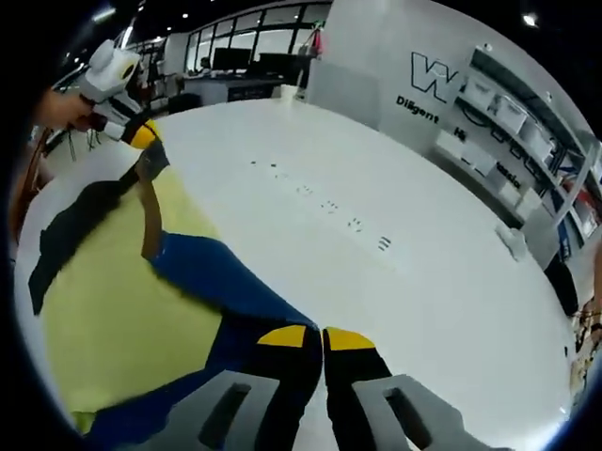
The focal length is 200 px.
farther target (pixel (467, 149), pixel (299, 133)) ... pixel (467, 149)
pixel (332, 152) depth (from camera) ... 0.390 m
sensor-to-pixel (254, 242) distance ... 0.192 m
camera range to pixel (179, 209) ... 0.188 m
pixel (200, 183) camera distance ... 0.234 m
estimated depth of pixel (406, 164) ... 0.480 m
